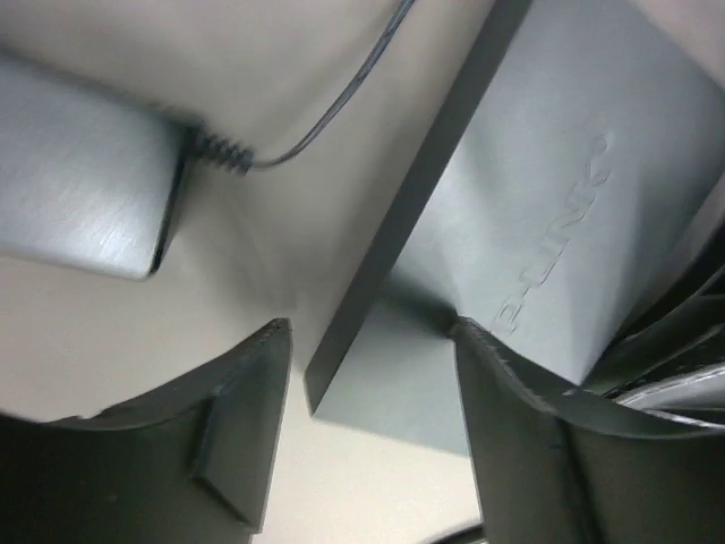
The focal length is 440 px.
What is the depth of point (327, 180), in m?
0.148
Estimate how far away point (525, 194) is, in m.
0.142
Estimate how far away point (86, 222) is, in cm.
10.6
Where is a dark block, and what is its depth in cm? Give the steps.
Position in the image: (79, 187)
Endpoints: (63, 264), (97, 92)
Span in pixels = sqrt((97 - 63)^2 + (264 - 92)^2) = 175 px
True span ≈ 4.3 cm
Depth = focal length * true span / span in pixels = 440 * 4.3 / 175 = 10.8 cm
